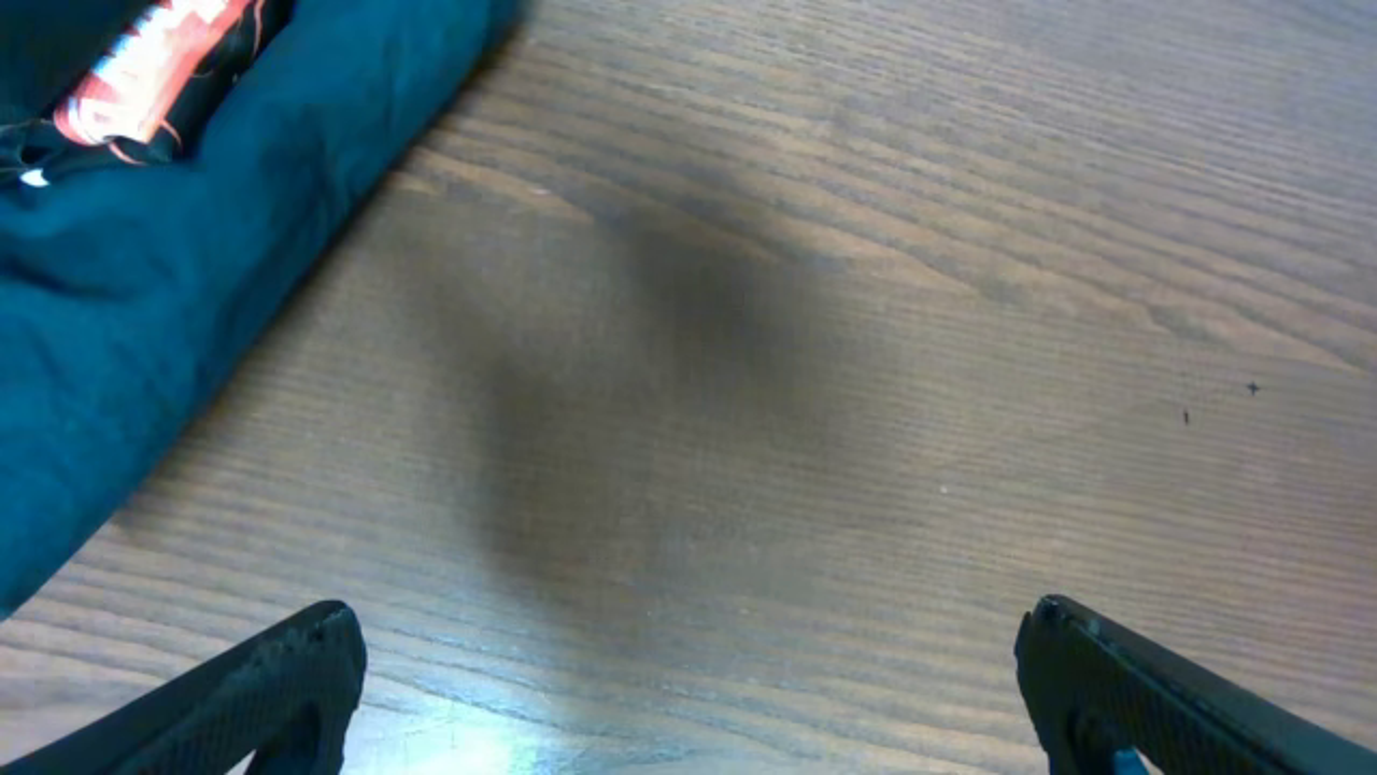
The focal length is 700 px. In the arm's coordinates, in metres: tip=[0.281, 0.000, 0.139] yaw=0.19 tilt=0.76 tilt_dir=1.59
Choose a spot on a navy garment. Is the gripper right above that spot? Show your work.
Navy garment: pixel (196, 196)
Where the gripper would land: (615, 613)
Offset right in the image: about -0.121 m
Offset up in the image: about 0.106 m
Image right, in the arm's axes = (cos(yaw), sin(yaw)) = (cos(0.19), sin(0.19)) = (0.982, 0.189)
Image up, in the arm's axes = (-sin(yaw), cos(yaw)) = (-0.189, 0.982)
Move = offset right * image right + offset up * image up = -0.121 * (0.982, 0.189) + 0.106 * (-0.189, 0.982) = (-0.139, 0.081) m
Target = tip + move = (0.281, 0.000) + (-0.139, 0.081) = (0.142, 0.081) m
Length of the move = sqrt((-0.139)^2 + 0.081^2) = 0.161 m
Lined up (within 0.02 m)? 0.161 >= 0.02, so no
